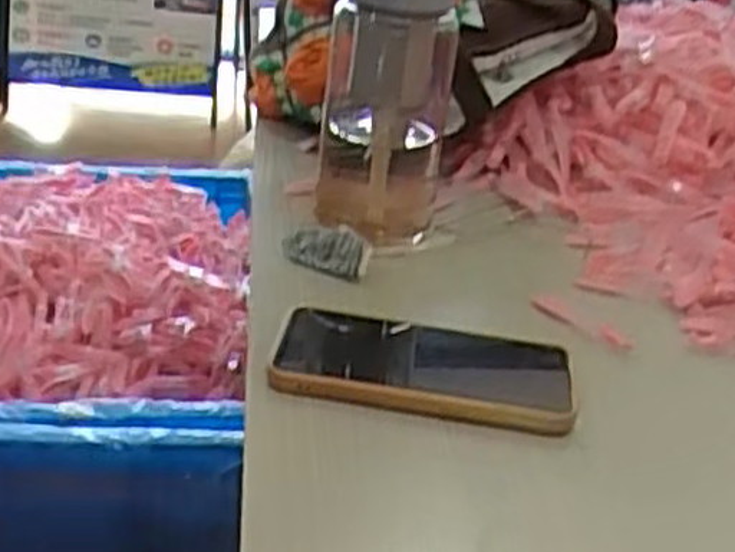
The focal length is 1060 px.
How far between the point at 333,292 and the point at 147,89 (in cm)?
232.9

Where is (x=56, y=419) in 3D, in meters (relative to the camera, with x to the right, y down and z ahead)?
(-0.302, 0.139, 1.035)

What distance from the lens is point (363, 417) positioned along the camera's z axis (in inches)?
20.86

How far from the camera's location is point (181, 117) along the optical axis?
9.502 ft

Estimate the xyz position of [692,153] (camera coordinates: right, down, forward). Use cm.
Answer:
(25.2, -9.5, 81.6)

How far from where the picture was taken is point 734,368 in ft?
1.990

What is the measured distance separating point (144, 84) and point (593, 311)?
2.305 metres

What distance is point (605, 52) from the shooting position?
2.859ft

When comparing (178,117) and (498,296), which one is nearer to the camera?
(498,296)

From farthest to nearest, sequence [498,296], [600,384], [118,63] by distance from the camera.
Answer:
[118,63], [498,296], [600,384]

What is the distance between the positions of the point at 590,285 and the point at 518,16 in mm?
265

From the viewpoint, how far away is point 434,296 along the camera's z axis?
2.077ft

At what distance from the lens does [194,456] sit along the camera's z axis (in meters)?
1.025

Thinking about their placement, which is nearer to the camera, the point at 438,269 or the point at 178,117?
the point at 438,269

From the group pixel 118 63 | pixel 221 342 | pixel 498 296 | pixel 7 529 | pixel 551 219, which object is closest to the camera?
pixel 498 296

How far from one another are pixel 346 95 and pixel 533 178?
18.9 centimetres

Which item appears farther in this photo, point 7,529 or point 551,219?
point 7,529

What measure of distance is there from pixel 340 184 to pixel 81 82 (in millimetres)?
2190

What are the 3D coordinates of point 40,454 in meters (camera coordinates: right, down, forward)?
(-0.312, 0.171, 1.020)

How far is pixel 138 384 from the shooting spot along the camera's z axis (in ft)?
3.822

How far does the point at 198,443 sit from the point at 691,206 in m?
0.521

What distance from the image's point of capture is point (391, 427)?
0.530m

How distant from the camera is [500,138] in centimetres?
82.2
